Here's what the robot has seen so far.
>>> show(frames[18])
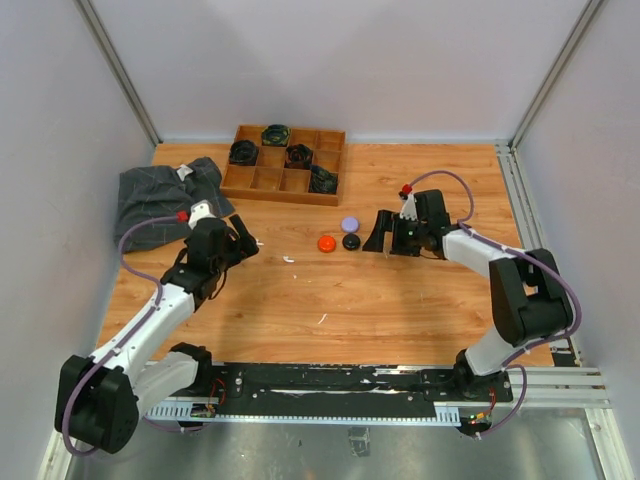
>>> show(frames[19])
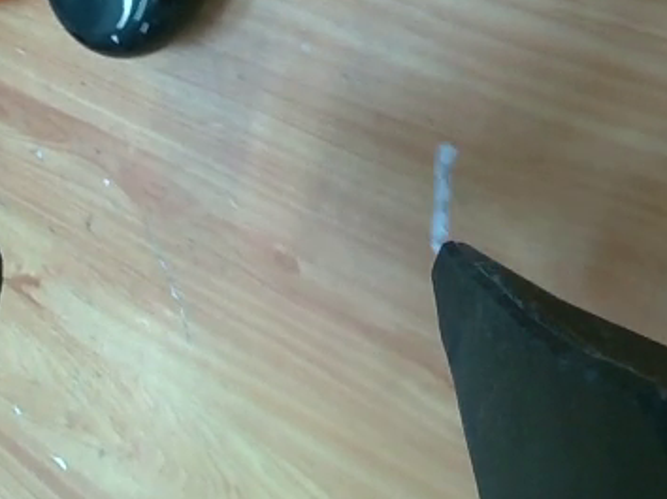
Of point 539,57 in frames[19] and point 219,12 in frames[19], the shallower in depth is point 539,57 in frames[19].
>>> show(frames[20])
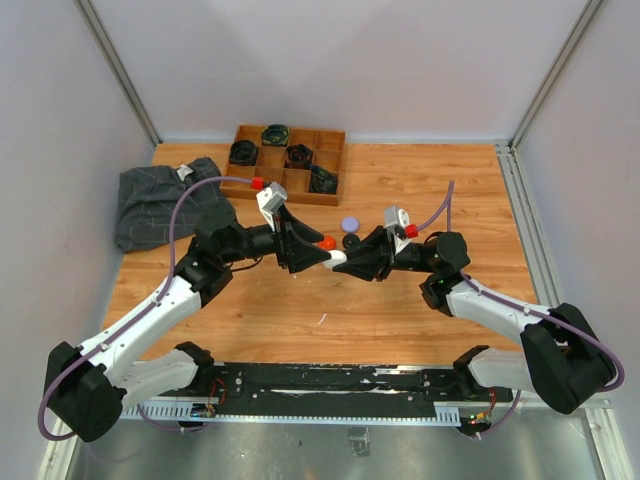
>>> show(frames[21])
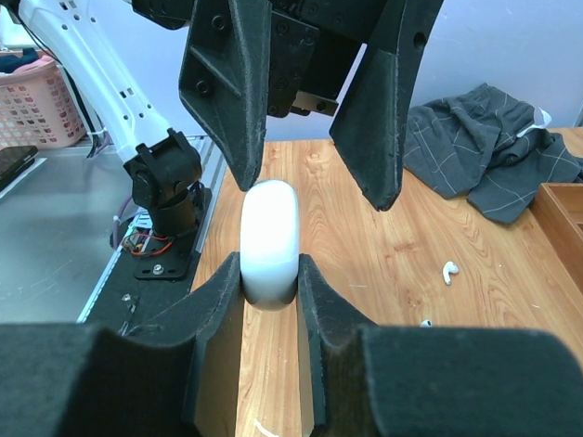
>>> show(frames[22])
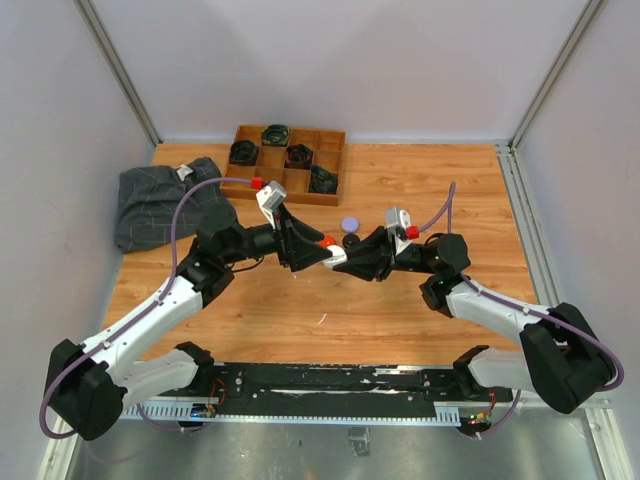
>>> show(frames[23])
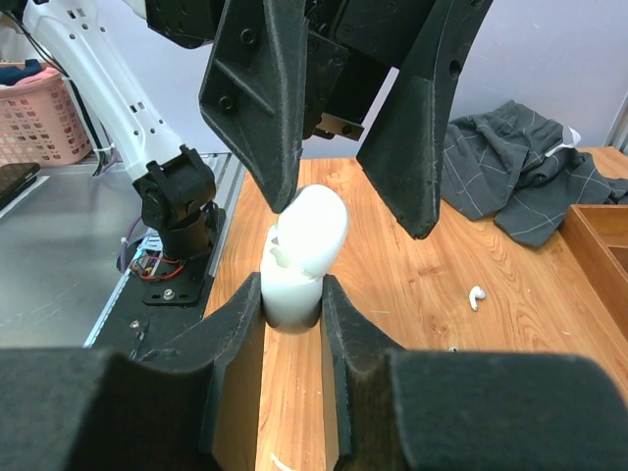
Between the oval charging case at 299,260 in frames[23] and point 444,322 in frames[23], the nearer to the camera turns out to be the oval charging case at 299,260 in frames[23].
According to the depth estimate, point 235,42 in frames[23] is one hundred fifty-eight millimetres from the camera.
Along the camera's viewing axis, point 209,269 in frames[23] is five hundred twenty-one millimetres out.
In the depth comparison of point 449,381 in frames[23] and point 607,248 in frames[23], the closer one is point 449,381 in frames[23].
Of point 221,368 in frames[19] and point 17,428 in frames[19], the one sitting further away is point 17,428 in frames[19].
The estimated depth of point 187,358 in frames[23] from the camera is seventy millimetres.
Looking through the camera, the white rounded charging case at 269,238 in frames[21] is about one hundred sixteen millimetres away.
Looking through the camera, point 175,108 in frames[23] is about seven hundred thirty-five millimetres away.
